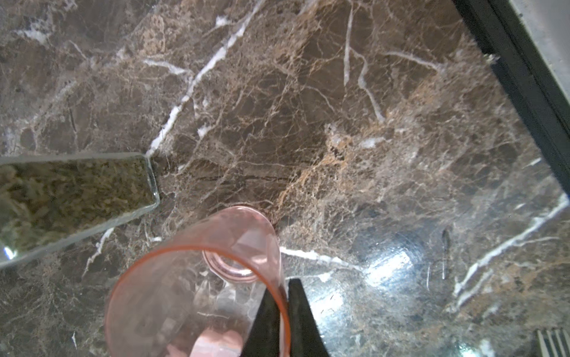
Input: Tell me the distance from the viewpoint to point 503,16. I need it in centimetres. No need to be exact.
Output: 13 cm.
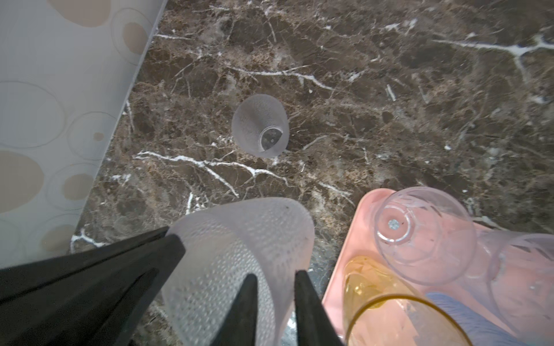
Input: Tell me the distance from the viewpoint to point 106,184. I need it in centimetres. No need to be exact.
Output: 39 cm.
